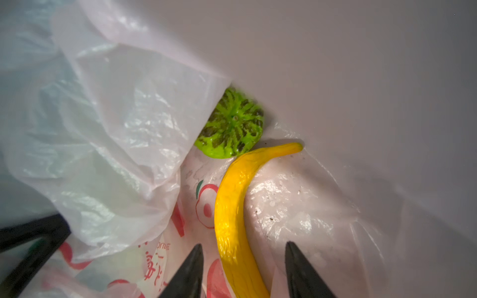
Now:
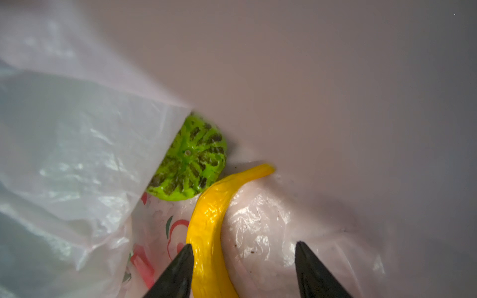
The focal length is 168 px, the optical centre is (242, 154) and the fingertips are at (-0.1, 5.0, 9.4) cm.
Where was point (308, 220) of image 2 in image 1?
[327, 198]
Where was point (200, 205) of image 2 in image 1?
[232, 169]
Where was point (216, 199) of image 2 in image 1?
[245, 167]
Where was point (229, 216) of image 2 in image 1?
[254, 185]
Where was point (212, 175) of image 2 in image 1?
[249, 143]
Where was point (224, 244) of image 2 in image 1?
[246, 209]
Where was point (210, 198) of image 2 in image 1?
[241, 165]
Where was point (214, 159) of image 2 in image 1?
[255, 130]
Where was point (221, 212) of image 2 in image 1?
[249, 179]
